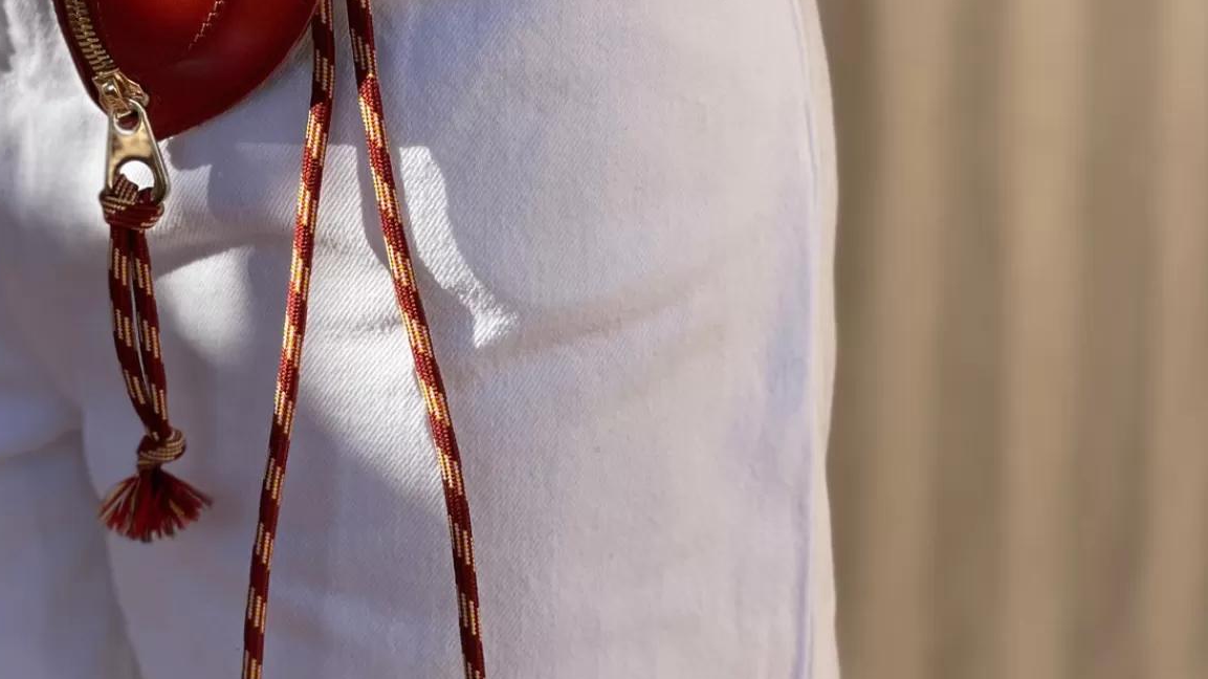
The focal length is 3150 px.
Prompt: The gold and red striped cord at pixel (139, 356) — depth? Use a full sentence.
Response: Along the camera's viewing axis, the gold and red striped cord at pixel (139, 356) is 82.5 cm out.

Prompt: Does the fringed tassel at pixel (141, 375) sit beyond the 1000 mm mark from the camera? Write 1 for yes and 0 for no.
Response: 0

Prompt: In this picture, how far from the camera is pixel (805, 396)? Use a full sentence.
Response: Pixel (805, 396) is at a depth of 83.8 cm.

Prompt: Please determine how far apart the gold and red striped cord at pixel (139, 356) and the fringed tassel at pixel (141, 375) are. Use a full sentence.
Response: The actual distance between the gold and red striped cord at pixel (139, 356) and the fringed tassel at pixel (141, 375) is close to 0.5 cm.

